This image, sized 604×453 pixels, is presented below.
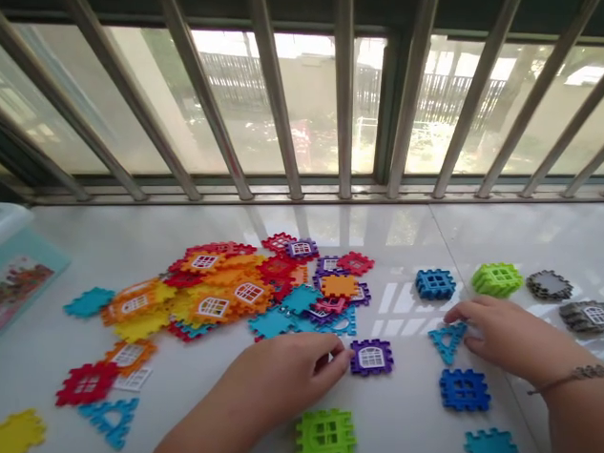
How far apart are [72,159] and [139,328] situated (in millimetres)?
653

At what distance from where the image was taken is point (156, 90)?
1.901m

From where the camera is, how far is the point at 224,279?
1.427 ft

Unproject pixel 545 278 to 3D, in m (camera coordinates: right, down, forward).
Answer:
(0.374, 0.104, 0.379)

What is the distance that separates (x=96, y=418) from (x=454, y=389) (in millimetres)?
384

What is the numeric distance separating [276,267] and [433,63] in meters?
6.778

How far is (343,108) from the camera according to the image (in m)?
0.477

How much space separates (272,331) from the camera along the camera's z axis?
0.384 meters

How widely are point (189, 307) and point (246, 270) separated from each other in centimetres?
9.5

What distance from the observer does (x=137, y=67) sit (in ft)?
5.860

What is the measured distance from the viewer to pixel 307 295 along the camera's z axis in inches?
16.37

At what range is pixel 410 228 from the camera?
70.7 cm

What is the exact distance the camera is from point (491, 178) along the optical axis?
0.549 metres

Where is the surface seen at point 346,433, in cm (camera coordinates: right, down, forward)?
(4.1, 27.2, 25.9)

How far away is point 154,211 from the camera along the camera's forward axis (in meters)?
0.688

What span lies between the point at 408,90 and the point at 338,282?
38.6 cm

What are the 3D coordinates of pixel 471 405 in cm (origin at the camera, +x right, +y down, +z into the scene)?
(18.1, 25.9, 26.1)
